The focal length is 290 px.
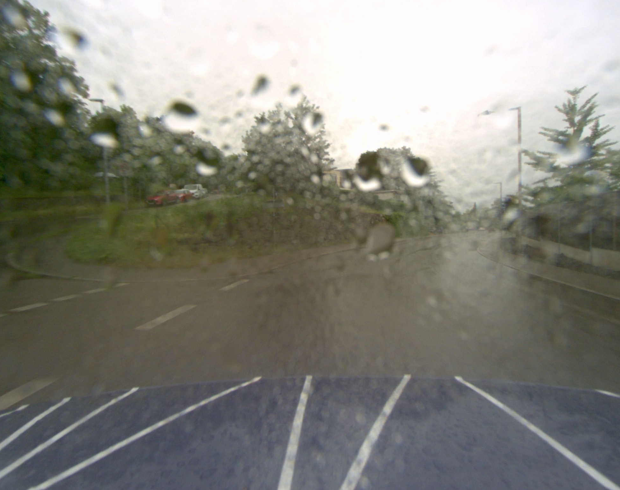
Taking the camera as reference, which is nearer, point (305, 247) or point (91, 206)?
point (305, 247)

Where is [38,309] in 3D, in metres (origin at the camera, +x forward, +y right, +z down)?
(5.80, -5.36, 1.25)

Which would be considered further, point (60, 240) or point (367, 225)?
point (367, 225)

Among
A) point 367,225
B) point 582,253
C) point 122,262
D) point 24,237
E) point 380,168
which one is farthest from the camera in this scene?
point 380,168

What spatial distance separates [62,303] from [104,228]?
6.94 m

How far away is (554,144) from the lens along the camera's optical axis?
19.0 metres

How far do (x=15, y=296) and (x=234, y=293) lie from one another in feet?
15.6

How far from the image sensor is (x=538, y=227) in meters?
18.3

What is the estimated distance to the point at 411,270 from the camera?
12.1m

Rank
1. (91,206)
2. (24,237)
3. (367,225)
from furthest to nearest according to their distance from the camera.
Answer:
1. (367,225)
2. (91,206)
3. (24,237)

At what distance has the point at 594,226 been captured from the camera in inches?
416

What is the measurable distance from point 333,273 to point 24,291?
28.2 ft

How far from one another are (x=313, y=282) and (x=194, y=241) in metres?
5.47

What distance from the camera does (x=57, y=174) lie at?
23.2 metres

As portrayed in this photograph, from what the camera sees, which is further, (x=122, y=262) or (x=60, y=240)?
(x=60, y=240)

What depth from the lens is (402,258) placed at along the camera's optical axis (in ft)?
56.9

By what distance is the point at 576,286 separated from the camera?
28.5ft

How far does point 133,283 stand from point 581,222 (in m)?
16.3

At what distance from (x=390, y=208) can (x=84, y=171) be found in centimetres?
3573

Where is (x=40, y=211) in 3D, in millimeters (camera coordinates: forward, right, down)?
(19182, -17884, -2226)

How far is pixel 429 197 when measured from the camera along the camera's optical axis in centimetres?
6608

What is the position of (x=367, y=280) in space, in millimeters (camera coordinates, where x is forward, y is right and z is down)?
(9578, 1877, 1157)

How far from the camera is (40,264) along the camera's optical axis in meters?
9.16
